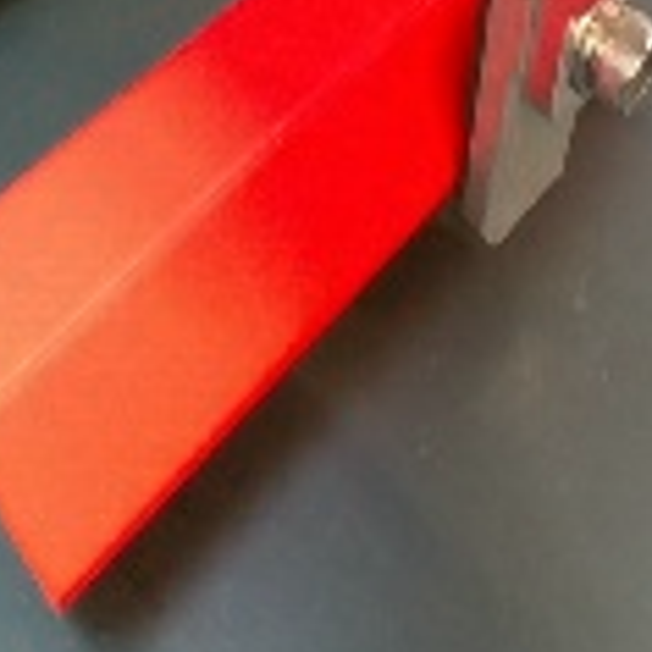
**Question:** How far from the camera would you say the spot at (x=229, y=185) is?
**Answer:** 0.116 metres.

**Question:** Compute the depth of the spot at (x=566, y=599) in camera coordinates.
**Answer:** 0.129 metres.

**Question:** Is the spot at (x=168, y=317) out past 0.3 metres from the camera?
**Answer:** No.

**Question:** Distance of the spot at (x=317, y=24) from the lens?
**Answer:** 0.130 metres.

